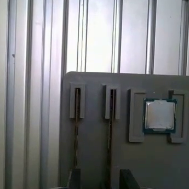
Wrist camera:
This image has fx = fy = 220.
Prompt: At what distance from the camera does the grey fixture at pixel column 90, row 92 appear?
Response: Its depth is about 23.9 centimetres.

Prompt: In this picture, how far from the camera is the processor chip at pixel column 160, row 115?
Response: It's about 23.4 centimetres away.

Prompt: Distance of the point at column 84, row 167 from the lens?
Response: About 23.8 centimetres.

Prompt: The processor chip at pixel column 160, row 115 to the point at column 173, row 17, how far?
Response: 11.5 centimetres

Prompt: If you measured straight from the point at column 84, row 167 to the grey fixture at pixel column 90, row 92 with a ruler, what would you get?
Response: Roughly 8.4 centimetres in a straight line.

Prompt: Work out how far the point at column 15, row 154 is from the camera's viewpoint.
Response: It's about 23.8 centimetres away.

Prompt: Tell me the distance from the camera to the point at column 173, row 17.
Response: 25.8 centimetres, roughly.

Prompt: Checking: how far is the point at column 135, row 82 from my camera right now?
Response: 24.4 centimetres or so.

